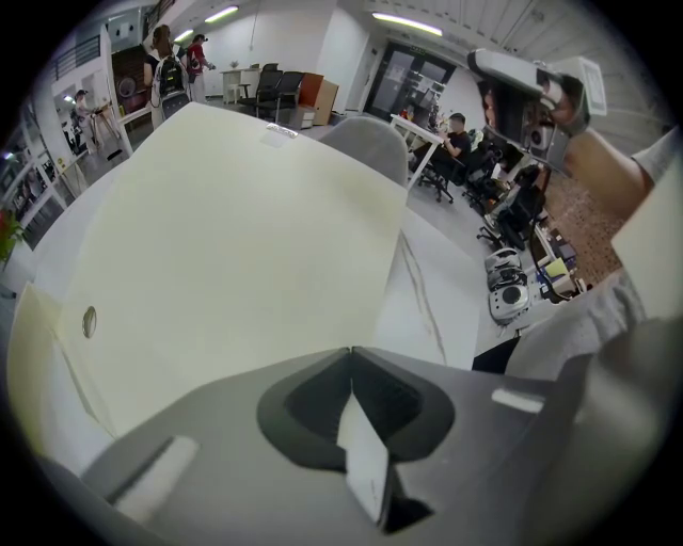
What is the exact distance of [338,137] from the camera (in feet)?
1.568

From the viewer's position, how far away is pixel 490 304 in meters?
1.413

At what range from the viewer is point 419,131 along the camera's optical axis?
128.1cm

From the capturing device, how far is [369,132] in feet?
1.493

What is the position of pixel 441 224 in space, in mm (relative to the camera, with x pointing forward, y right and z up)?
(1870, 1252, 621)

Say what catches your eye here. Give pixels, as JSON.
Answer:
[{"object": "broad cream sheet", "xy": [236, 236]}]

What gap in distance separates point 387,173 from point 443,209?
217.3 cm

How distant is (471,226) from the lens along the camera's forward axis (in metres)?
2.187

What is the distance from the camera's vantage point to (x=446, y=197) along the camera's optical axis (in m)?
2.418

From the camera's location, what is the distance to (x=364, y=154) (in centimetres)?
50.9

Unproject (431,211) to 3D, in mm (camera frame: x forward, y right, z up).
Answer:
(1954, 1173, 821)

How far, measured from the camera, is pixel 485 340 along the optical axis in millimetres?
1172
